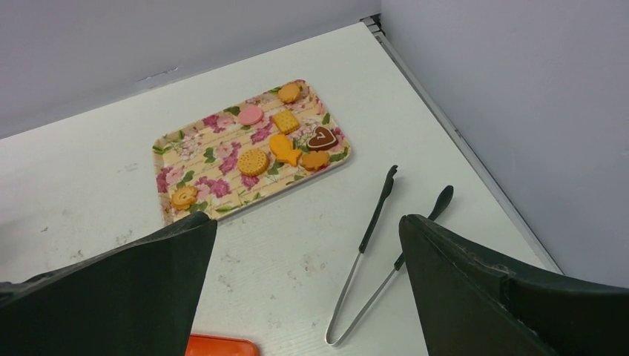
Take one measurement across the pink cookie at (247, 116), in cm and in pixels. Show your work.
True size ~ 4.5 cm
Edge pixels: (239, 121), (261, 109)
Size in the image = sqrt((261 - 239)**2 + (121 - 109)**2) = 25 px
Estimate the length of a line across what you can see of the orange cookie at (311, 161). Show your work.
True size ~ 4.3 cm
Edge pixels: (300, 163), (329, 159)
Size in the image = sqrt((329 - 300)**2 + (163 - 159)**2) = 29 px
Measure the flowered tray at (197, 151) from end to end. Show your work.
True size ~ 30.0 cm
Edge pixels: (158, 192), (330, 116)
Size in the image = sqrt((330 - 158)**2 + (192 - 116)**2) = 188 px
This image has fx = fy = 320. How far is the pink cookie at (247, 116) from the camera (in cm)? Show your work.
Depth = focal length * true size / size in the image = 320 * 4.5 / 25 = 57.6 cm
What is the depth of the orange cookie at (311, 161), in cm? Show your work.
Depth = focal length * true size / size in the image = 320 * 4.3 / 29 = 47.4 cm
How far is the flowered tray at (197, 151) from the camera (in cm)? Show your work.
Depth = focal length * true size / size in the image = 320 * 30.0 / 188 = 51.1 cm
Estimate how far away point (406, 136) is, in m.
0.495
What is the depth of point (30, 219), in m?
0.532
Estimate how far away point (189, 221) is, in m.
0.125
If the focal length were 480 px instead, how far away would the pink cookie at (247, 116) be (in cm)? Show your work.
Depth = focal length * true size / size in the image = 480 * 4.5 / 25 = 86.4 cm
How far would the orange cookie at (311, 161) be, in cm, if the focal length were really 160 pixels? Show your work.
Depth = focal length * true size / size in the image = 160 * 4.3 / 29 = 23.7 cm
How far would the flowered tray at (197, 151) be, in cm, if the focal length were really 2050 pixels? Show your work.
Depth = focal length * true size / size in the image = 2050 * 30.0 / 188 = 327.1 cm
